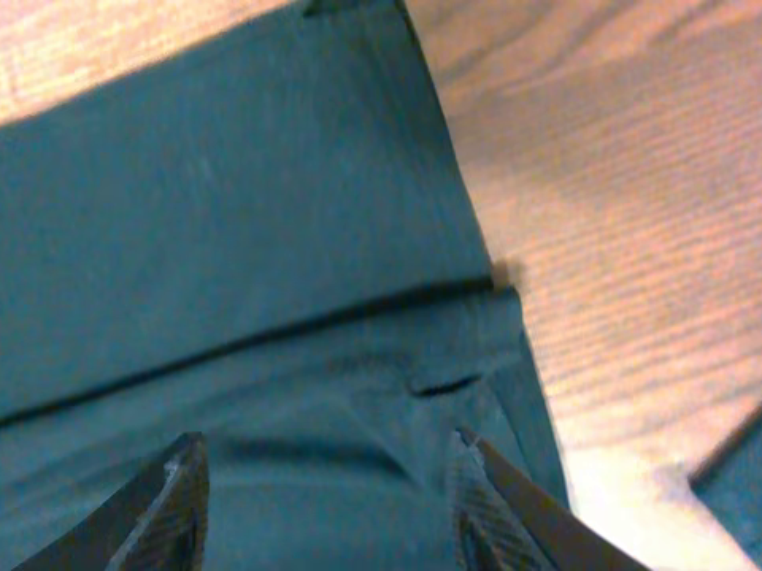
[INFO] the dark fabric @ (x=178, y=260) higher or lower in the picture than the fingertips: Higher.
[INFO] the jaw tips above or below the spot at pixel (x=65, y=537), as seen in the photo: Above.
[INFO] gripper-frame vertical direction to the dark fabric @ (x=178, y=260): Down.
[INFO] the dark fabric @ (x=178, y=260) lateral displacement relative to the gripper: Left: 77 mm.
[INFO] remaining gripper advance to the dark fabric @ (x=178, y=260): 177 mm.
